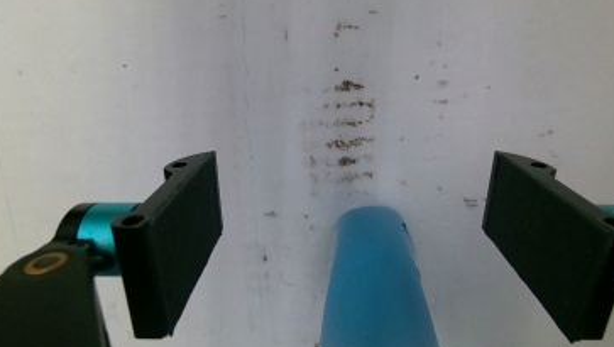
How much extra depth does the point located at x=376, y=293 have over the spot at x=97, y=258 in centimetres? 7
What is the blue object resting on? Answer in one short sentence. The blue object is on a white surface with dark marks.
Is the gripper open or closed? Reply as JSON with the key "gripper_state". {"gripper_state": "open"}
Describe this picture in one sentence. A robot gripper with two black fingers is spread over a scuffed white surface, with a smooth blue object with a rounded end between them at the bottom of the view.
